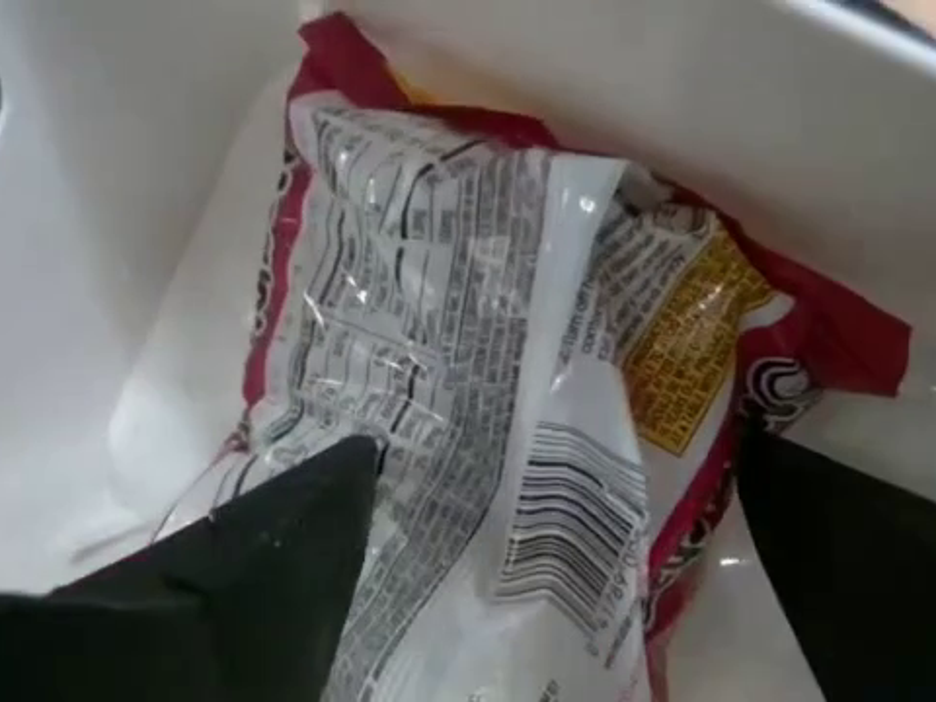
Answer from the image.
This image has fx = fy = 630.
If you want to line up with the white-maroon packet near (490,351), is it a left or a right move?

Left, no doubt.

Find the distance between the white-maroon packet near (490,351) and the camera.

It's roughly 9.1 centimetres from the lens.

Relative to the claw's center line in the wrist camera, how far up or down is the white-maroon packet near (490,351)?

Nudge it 2.4 centimetres up.

